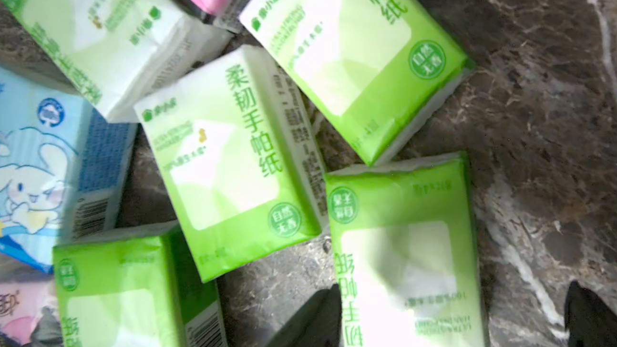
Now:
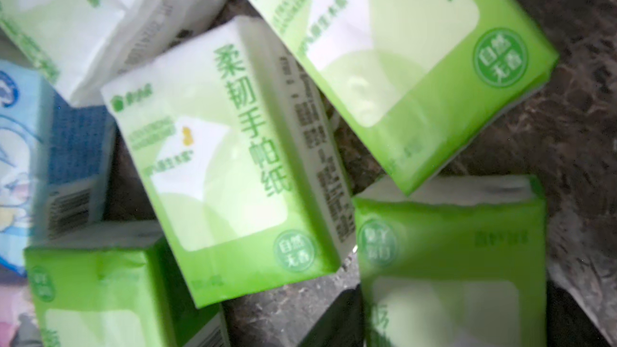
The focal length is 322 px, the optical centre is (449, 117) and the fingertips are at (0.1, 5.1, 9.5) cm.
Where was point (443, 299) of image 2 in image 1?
[393, 241]
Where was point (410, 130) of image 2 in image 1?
[368, 114]
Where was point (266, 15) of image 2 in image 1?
[265, 43]
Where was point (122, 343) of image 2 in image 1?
[135, 320]
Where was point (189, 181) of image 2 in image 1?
[202, 171]
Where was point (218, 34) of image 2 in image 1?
[228, 58]
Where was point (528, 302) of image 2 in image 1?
[456, 235]
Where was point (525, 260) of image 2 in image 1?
[451, 202]
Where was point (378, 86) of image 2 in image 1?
[345, 85]
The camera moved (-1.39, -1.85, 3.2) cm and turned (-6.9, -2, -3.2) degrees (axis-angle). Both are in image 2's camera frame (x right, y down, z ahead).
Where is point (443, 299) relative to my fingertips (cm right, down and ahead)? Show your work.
Match in image 1: (393, 241)
Lens distortion: small
With the camera's turn undone = (393, 241) rotated by (6.9, 2, 3.2) degrees = (401, 195)
Disparity in y = 195 - 299 = -104 px
Pixels from centre = 195 - 117 = 78 px
Depth = (focal length · move down - pixels from centre · move ahead) / disparity = (322 · (-1.85) - 78 · 3.2) / (-104) = (-595.7 - 249.6) / (-104) = -845.3 / (-104) = 8.1 cm
Right of the camera ≈ -0.2 cm
Down from the camera ≈ 4.3 cm
Offset = (right, down, depth) - fingertips = (-0.2, 4.3, 8.1) - (0.1, 5.1, 9.5) = (-0.3, -0.8, -1.4) cm
Between the fingers? maybe
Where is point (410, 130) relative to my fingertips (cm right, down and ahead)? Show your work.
Match in image 1: (368, 114)
Lens distortion: small
With the camera's turn undone = (368, 114) rotated by (6.9, 2, 3.2) degrees = (381, 71)
Disparity in y = 71 - 130 = -59 px
Pixels from centre = 71 - 117 = -46 px
Depth = (focal length · move down - pixels from centre · move ahead) / disparity = (322 · (-1.85) - (-46) · 3.2) / (-59) = (-595.7 - (-147.2)) / (-59) = -448.5 / (-59) = 7.6 cm
Right of the camera = (x - centre x) · depth / focal length = (410 - 449) · 7.6 / 322 = -0.9 cm
Down from the camera = (y - centre y) · depth / focal length = (130 - 117) · 7.6 / 322 = 0.3 cm
Offset = (right, down, depth) - fingertips = (-0.9, 0.3, 7.6) - (0.1, 5.1, 9.5) = (-1.0, -4.8, -1.9) cm
Between the fingers? no
